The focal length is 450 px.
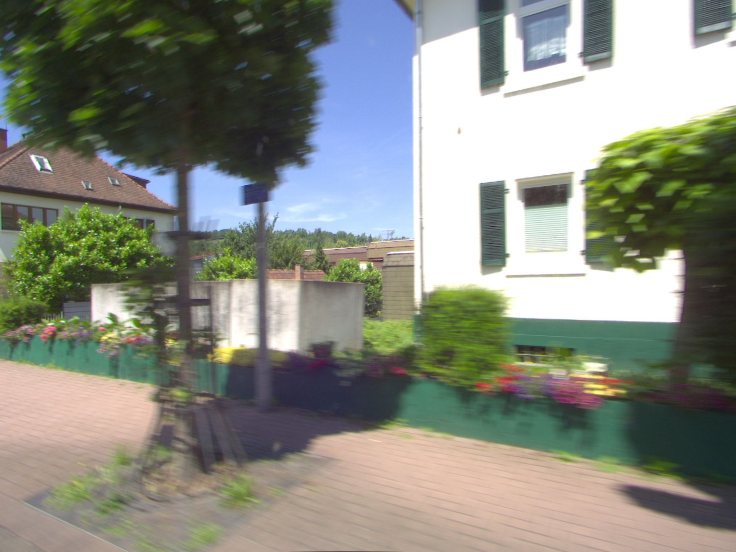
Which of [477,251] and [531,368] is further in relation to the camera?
[477,251]

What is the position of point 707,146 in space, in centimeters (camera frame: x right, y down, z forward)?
(319, -117, 446)

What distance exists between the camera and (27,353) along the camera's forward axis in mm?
7724

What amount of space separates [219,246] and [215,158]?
48469 mm

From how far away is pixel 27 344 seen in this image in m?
7.77

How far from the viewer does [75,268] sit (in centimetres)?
1825

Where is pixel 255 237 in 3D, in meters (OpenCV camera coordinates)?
(-12.00, -3.97, 47.31)

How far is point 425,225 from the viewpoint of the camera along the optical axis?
9.54 meters

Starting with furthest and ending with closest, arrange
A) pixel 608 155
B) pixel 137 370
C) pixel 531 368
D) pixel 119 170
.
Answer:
pixel 531 368, pixel 137 370, pixel 608 155, pixel 119 170

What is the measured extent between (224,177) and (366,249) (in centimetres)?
5002

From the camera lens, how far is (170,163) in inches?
128

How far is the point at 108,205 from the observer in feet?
84.2

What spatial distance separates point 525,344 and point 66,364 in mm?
7881

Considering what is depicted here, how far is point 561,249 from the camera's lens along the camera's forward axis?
848cm

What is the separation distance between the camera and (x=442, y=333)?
3908 millimetres

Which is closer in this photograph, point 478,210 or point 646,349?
point 646,349

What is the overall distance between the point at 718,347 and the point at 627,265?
217cm

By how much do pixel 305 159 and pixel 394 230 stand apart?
55837 millimetres

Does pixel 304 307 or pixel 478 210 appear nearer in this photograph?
pixel 304 307

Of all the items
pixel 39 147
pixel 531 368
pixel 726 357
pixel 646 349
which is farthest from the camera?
pixel 531 368

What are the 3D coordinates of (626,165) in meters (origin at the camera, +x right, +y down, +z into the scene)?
(2.61, -1.07, 4.74)

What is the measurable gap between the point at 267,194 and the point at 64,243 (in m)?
18.9

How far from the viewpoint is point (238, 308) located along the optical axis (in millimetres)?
8865
